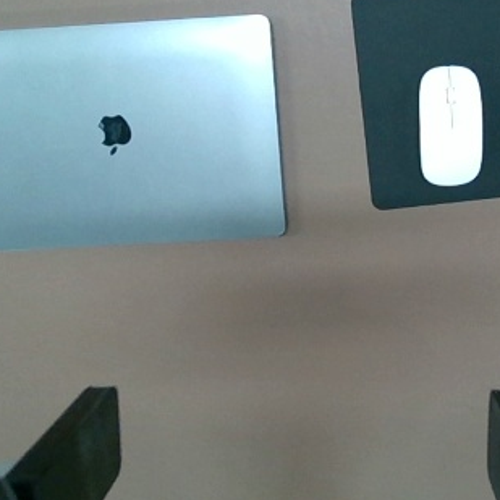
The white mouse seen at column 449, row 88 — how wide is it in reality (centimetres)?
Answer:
about 5.8 centimetres
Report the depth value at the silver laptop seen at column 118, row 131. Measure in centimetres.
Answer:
about 59.0 centimetres
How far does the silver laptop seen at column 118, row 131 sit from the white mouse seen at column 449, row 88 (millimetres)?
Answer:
about 313 millimetres
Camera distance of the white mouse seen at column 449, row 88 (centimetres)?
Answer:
about 58.5 centimetres
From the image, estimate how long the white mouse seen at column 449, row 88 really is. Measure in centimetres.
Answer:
about 11.2 centimetres
